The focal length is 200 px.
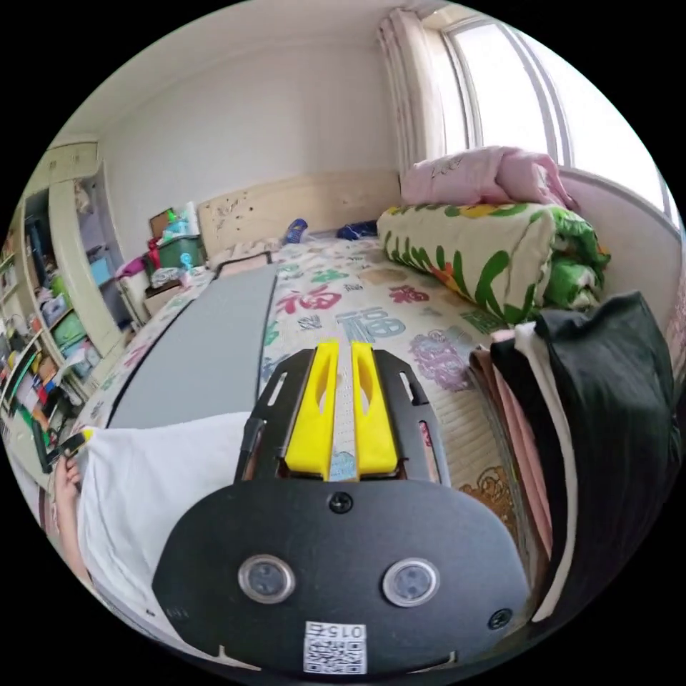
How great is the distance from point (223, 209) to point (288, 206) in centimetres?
123.7

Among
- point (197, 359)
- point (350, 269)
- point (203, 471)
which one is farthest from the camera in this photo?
point (350, 269)

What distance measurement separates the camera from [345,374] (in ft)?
2.18

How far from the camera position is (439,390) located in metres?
0.58

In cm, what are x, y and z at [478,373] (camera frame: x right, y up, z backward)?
(43.7, -8.1, -54.8)

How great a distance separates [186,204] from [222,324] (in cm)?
372.7

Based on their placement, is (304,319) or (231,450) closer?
(231,450)

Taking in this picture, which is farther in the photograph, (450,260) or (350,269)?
(350,269)

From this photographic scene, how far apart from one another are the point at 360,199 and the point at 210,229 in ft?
9.37

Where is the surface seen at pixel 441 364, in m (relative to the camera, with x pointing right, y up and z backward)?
(0.365, -0.058, -0.670)

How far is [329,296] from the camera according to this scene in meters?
1.18

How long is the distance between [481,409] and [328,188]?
393.2 cm

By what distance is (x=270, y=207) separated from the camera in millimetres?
2964

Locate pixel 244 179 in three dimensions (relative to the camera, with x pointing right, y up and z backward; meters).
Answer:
(-1.728, 3.000, -2.602)

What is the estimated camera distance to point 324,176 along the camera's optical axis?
280.1 centimetres

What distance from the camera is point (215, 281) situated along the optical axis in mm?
2008

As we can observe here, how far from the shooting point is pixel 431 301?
40.61 inches

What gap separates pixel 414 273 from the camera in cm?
141.1

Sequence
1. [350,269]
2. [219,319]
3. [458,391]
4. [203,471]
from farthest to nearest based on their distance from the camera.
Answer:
[350,269] > [219,319] > [458,391] > [203,471]

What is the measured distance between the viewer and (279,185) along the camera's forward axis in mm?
2787

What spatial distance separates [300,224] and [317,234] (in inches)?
13.88

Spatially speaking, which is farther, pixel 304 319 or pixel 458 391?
pixel 304 319

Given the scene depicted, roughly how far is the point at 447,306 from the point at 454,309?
0.148 ft
